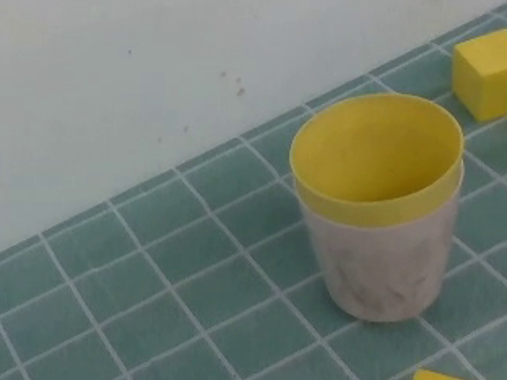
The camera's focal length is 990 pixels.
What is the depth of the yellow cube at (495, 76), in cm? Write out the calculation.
Physical span ~ 4.9 cm
Opposite edges: (484, 36), (506, 112)
Span in pixels = sqrt((506 - 484)**2 + (112 - 36)**2) = 79 px
Distance from the camera = focal length * physical span / span in pixels = 990 * 4.9 / 79 = 61.4 cm
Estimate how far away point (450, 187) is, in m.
0.447
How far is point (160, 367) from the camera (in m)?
0.536
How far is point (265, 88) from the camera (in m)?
0.644
